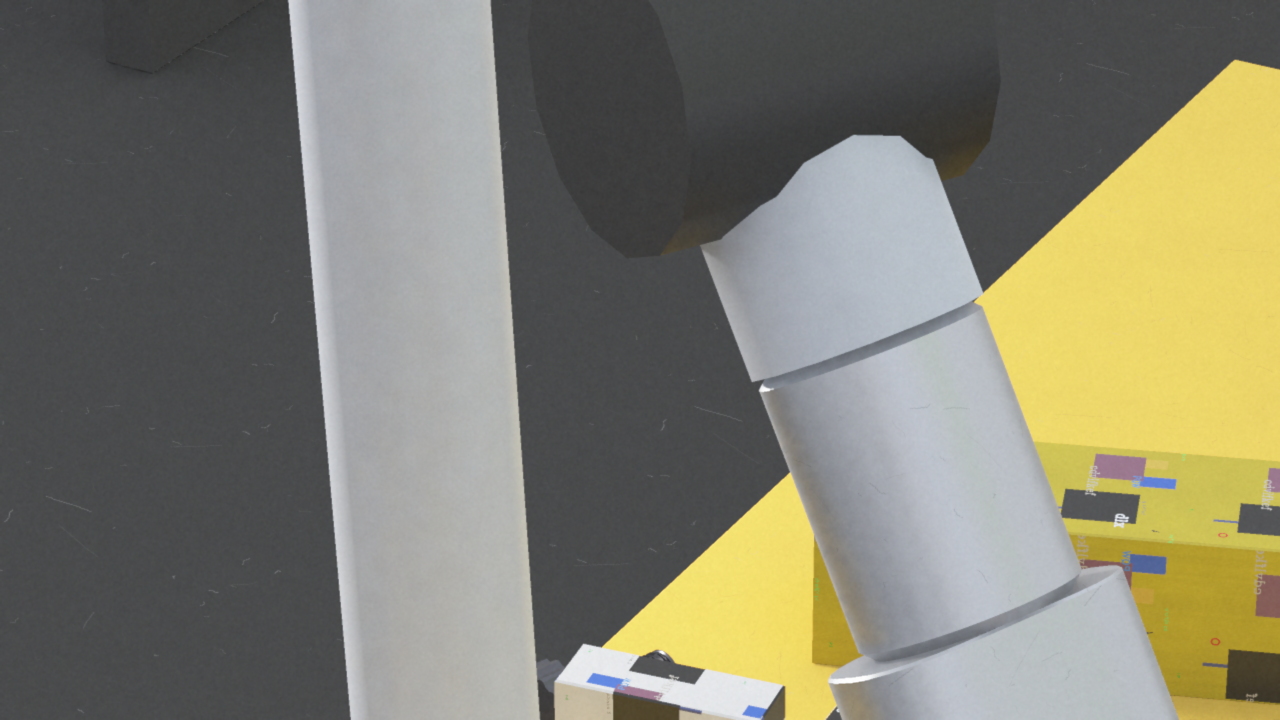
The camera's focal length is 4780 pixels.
> Pixel (881, 191) closer than 2ft to the lens? Reply YES or NO.
NO
> Pixel (260, 714) closer than 8.6ft to the lens? Reply YES or NO.
NO
> Pixel (1204, 487) closer than 10ft to the lens? Reply YES or NO.
YES
> Pixel (1266, 260) closer than 6ft to the lens? Reply YES or NO.
NO
> Pixel (487, 1) closer than 2ft to the lens? Reply YES or NO.
NO
> Pixel (317, 366) closer than 6ft to the lens? Reply YES or NO.
NO
> What is the distance between the camera and pixel (541, 572)? Tell me briefly.
The distance from the camera to pixel (541, 572) is 11.5ft.
> Please determine how far apart pixel (317, 366) and pixel (1204, 487) are. Tell me briefly.
Going straight from pixel (317, 366) to pixel (1204, 487) covers 6.2ft.
